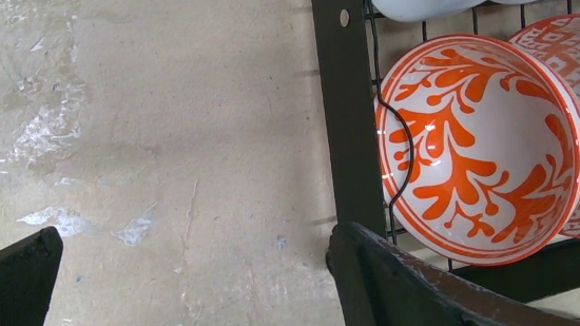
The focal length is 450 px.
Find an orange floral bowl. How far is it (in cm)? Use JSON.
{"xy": [488, 108], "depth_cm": 24.9}
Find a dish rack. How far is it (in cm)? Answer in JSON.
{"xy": [359, 36], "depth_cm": 20.5}
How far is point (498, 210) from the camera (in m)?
0.244
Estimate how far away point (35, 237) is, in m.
0.130
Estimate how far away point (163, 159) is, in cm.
25.9
